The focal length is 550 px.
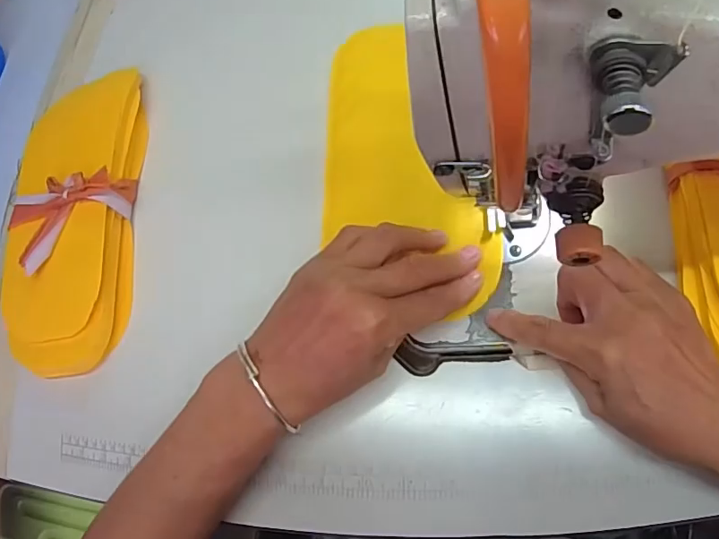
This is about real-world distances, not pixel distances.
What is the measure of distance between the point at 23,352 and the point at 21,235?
98mm

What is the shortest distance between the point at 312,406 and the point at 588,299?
0.16m

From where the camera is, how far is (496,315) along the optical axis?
0.31 meters

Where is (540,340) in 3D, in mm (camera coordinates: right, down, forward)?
(95, 38, 280)

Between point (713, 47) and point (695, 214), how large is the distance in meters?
0.19

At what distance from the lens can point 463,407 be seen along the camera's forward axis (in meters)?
0.31

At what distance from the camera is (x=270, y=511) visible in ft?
1.07

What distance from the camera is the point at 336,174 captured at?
0.37 m

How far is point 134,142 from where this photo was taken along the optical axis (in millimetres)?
437

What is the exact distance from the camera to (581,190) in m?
0.20

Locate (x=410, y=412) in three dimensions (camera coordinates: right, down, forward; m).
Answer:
(0.029, 0.085, 0.320)

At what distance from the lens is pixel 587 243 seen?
200 mm

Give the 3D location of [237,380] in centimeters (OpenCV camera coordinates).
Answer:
(-6.7, 6.0, 29.1)

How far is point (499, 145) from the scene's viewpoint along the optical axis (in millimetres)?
139

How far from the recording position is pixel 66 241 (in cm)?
39.0

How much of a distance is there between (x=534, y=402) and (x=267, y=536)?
1.510 ft
